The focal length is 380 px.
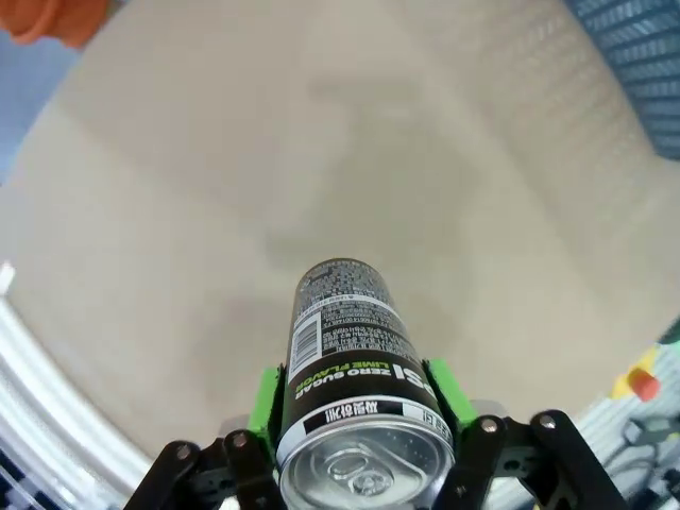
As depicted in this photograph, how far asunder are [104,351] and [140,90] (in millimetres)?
243

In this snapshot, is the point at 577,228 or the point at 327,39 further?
the point at 577,228

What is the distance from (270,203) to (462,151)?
0.500 feet

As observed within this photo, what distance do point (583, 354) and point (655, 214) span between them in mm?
158

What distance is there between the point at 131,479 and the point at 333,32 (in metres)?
0.508

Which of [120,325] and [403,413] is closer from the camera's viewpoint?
[403,413]

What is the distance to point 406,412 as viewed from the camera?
99 mm

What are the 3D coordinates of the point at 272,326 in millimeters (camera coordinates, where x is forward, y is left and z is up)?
(313, 62, -43)

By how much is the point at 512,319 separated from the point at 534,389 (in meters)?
0.086

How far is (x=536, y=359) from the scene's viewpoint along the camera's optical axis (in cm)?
32.6

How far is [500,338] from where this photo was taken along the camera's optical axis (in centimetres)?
31.9

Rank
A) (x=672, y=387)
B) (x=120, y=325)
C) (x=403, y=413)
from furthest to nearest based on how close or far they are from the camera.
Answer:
(x=672, y=387), (x=120, y=325), (x=403, y=413)

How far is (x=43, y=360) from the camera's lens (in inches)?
12.61

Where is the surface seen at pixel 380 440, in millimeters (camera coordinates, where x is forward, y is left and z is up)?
(99, -9, -46)

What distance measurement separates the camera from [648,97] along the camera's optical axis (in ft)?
0.769

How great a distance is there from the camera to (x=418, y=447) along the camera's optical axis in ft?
0.330

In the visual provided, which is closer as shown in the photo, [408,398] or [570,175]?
[408,398]

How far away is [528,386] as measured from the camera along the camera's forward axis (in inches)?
13.15

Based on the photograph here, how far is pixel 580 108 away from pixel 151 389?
469 mm

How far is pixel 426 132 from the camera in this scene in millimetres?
271

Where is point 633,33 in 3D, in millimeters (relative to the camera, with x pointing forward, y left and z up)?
(197, -226, 191)

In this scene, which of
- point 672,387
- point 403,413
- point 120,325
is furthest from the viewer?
point 672,387

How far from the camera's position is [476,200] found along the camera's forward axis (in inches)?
11.23
